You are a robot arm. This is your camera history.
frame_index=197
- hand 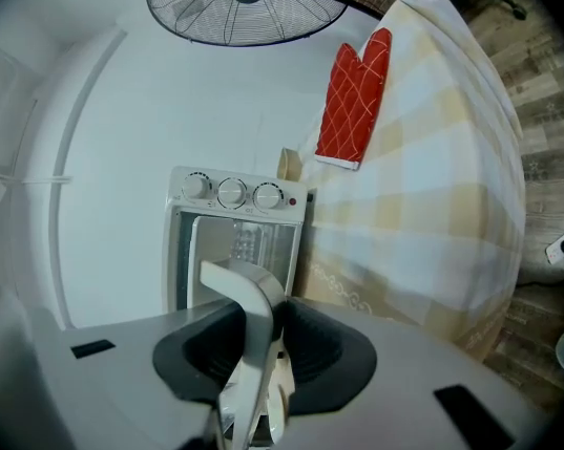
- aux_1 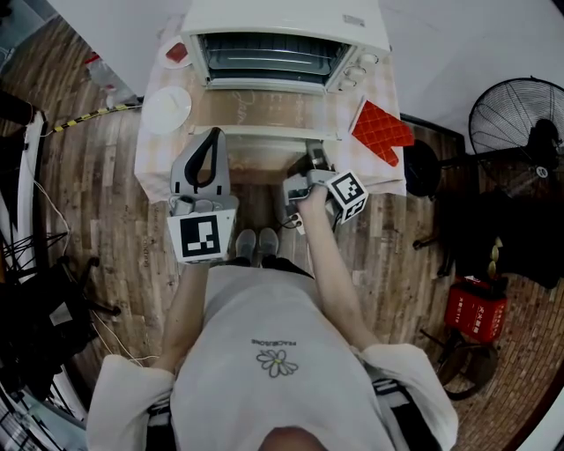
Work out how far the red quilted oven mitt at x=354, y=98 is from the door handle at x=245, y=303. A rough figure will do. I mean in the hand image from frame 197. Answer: 24 centimetres
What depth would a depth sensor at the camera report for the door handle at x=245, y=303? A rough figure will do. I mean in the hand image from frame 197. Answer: 9 centimetres
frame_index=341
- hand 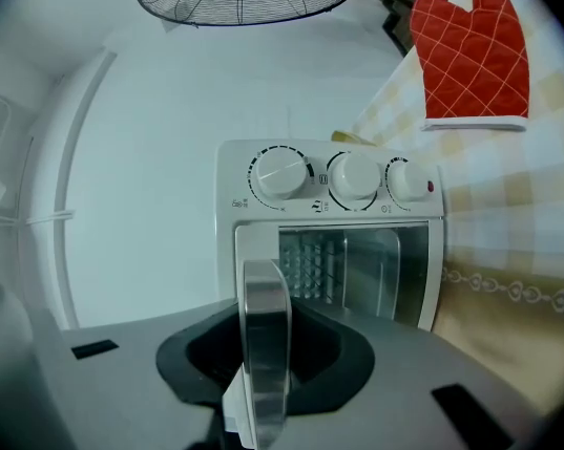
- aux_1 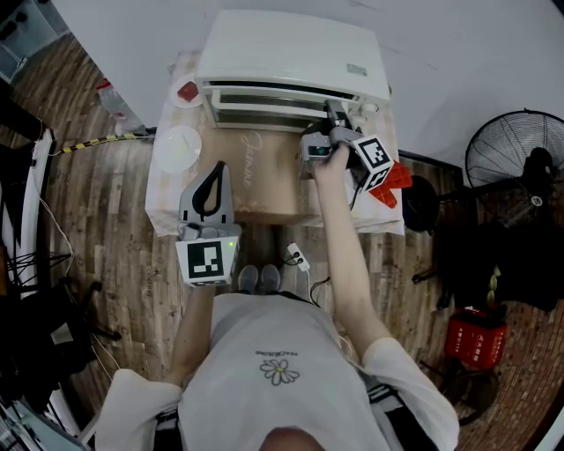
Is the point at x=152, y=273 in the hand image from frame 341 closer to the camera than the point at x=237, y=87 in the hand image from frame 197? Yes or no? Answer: yes
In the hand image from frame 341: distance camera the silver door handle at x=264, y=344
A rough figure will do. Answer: 8 centimetres
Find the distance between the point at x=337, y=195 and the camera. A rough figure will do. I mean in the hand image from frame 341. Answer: 13 centimetres
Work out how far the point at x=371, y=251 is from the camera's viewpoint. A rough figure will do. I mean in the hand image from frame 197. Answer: 14 centimetres
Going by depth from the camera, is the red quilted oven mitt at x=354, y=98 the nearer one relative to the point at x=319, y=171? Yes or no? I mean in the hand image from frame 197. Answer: yes
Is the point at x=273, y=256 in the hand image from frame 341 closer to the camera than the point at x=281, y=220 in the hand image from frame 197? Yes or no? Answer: yes
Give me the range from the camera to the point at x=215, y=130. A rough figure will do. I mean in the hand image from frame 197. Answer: 57 centimetres
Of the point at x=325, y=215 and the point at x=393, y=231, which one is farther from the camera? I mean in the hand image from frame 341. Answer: the point at x=393, y=231
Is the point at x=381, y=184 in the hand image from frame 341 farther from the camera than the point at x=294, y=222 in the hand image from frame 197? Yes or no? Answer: no
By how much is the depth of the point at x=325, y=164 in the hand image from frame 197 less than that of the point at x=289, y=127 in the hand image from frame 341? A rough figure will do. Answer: 24 centimetres
